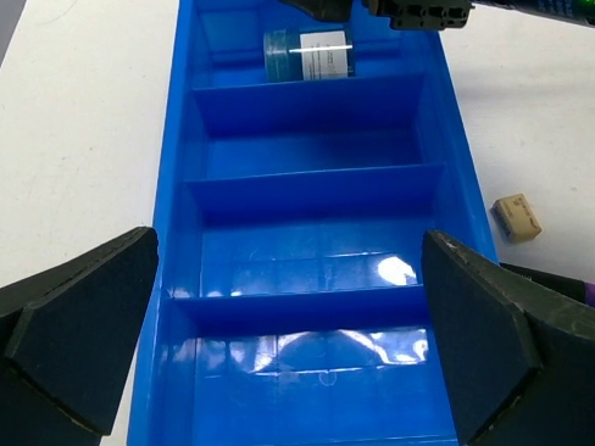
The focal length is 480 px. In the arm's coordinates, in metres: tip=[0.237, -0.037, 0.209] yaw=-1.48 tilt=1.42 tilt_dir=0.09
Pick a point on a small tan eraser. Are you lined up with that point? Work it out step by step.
Small tan eraser: pixel (512, 211)
Where the gripper would land if lowered straight down: (303, 362)
Offset right in the picture: about 0.158 m
Offset up in the picture: about 0.106 m
Picture right, in the arm's axes = (cos(yaw), sin(yaw)) = (cos(-1.48), sin(-1.48)) = (0.091, -0.996)
Picture up, in the arm's axes = (-sin(yaw), cos(yaw)) = (0.996, 0.091)
Move = offset right * picture right + offset up * picture up = 0.158 * (0.091, -0.996) + 0.106 * (0.996, 0.091) = (0.120, -0.148) m
Target = tip + move = (0.237, -0.037) + (0.120, -0.148) = (0.357, -0.185) m
Length of the move = sqrt(0.120^2 + (-0.148)^2) = 0.191 m
Lined up (within 0.02 m)? 0.191 >= 0.02, so no
